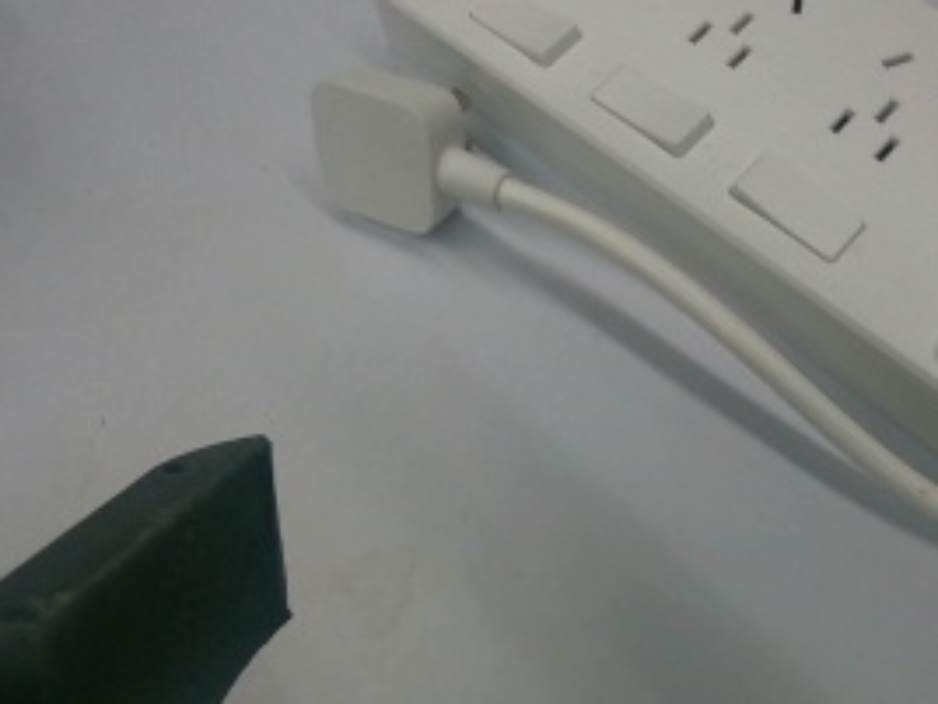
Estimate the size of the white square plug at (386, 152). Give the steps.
Real span ~ 3.7 cm
Edges: (386, 75), (386, 225)
Apparent span = 225 - 75 = 150 px
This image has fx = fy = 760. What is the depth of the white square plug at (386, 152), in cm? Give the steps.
Distance from the camera = focal length * real span / apparent span = 760 * 3.7 / 150 = 18.7 cm
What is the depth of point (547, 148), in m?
0.204
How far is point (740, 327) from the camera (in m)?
0.171
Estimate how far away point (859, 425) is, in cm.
16.9
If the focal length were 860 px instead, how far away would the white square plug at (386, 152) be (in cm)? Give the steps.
Distance from the camera = focal length * real span / apparent span = 860 * 3.7 / 150 = 21.2 cm
